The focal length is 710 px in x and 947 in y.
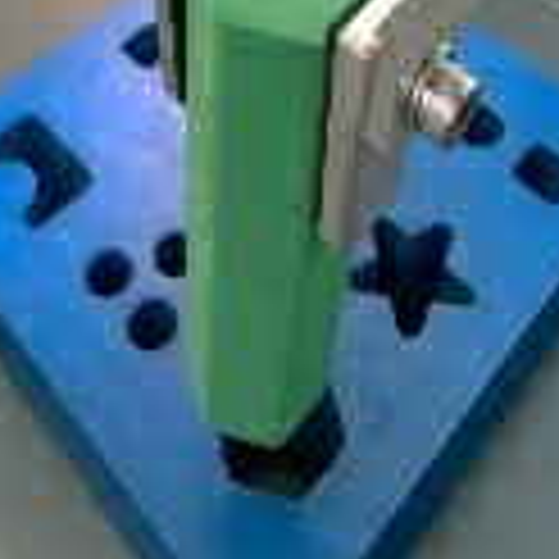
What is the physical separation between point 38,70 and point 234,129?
228 millimetres

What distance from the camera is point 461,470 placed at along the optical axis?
10.72 inches

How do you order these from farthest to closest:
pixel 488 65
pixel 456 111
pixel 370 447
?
pixel 488 65, pixel 370 447, pixel 456 111

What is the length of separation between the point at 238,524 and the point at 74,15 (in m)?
0.308

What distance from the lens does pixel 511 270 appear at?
267mm

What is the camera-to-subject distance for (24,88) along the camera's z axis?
32.1 cm

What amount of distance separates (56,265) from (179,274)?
50mm

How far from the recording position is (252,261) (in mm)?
147

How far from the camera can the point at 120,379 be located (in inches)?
9.50

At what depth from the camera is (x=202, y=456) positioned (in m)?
0.227

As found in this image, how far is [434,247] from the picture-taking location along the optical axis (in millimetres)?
285

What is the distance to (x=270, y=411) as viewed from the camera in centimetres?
17.2

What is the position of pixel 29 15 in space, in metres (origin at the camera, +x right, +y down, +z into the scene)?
(-0.158, -0.125, 0.437)

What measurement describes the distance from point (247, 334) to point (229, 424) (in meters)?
0.027

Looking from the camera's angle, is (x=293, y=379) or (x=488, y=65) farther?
(x=488, y=65)

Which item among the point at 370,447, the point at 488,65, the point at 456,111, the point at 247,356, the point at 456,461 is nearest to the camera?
the point at 456,111

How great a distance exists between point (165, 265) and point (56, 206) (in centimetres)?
8.2

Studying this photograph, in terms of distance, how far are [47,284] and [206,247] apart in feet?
0.439

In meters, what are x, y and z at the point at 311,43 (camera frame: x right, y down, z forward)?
(0.005, -0.030, 0.119)

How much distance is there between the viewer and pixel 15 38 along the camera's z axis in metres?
0.425

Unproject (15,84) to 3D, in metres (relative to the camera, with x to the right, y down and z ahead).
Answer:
(-0.123, -0.068, 0.322)

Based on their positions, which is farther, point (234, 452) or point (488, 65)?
point (488, 65)

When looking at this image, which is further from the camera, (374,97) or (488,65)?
(488,65)
